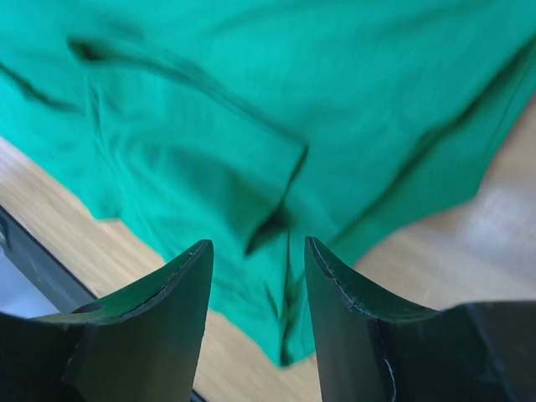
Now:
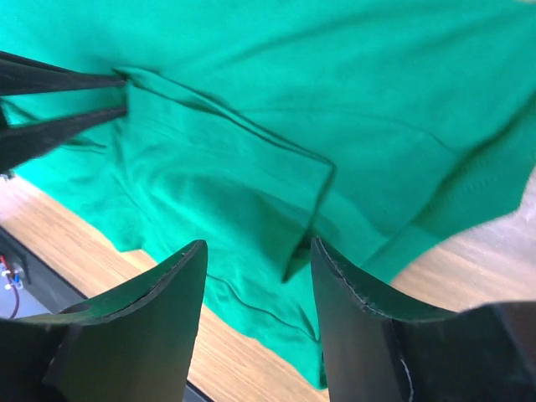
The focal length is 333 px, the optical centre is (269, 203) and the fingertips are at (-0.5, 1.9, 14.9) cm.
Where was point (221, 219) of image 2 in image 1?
[194, 192]
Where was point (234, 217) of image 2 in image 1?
[207, 191]
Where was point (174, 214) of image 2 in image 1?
[150, 185]
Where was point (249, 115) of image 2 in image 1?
[226, 89]
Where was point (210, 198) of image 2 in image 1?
[184, 171]
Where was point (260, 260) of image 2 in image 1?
[226, 231]
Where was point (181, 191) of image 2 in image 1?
[156, 161]
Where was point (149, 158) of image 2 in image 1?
[127, 126]
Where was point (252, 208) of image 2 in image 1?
[224, 182]
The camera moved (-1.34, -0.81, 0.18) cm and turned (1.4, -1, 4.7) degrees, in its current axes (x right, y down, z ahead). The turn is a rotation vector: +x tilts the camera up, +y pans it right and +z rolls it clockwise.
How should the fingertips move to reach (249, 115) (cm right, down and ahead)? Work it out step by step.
Match in image 1: (226, 89)
Lens distortion: small
Corrected for the turn = (226, 89) rotated by (-1.4, 1, -4.7) degrees = (223, 102)
Parallax in x = 223 − 249 = -26 px
Pixels from centre = 223 − 269 = -46 px
Depth = (focal length × move right − pixels from centre × move ahead) ÷ parallax = (333 × (-1.34) − (-46) × 0.18) ÷ (-26) = (-446.22 − (-8.28)) ÷ (-26) = -437.94 ÷ (-26) = 16.8 cm
Right of the camera = (x − centre x) × depth ÷ focal length = (249 − 269) × 16.8 ÷ 333 = -1.0 cm
Down from the camera = (y − centre y) × depth ÷ focal length = (115 − 203) × 16.8 ÷ 333 = -4.4 cm
Offset = (right, down, depth) − fingertips = (-1.0, -4.4, 16.8) − (-0.5, 1.9, 14.9) = (-0.5, -6.3, 1.9) cm
Between the fingers? no
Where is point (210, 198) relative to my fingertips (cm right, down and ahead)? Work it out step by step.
Match in image 1: (184, 171)
Lens distortion: small
Corrected for the turn = (184, 171) rotated by (-1.4, 1, -4.7) degrees = (188, 186)
Parallax in x = 188 − 210 = -22 px
Pixels from centre = 188 − 269 = -81 px
Depth = (focal length × move right − pixels from centre × move ahead) ÷ parallax = (333 × (-1.34) − (-81) × 0.18) ÷ (-22) = (-446.22 − (-14.58)) ÷ (-22) = -431.64 ÷ (-22) = 19.6 cm
Right of the camera = (x − centre x) × depth ÷ focal length = (210 − 269) × 19.6 ÷ 333 = -3.5 cm
Down from the camera = (y − centre y) × depth ÷ focal length = (198 − 203) × 19.6 ÷ 333 = -0.3 cm
Offset = (right, down, depth) − fingertips = (-3.5, -0.3, 19.6) − (-0.5, 1.9, 14.9) = (-3.0, -2.2, 4.7) cm
Between the fingers? no
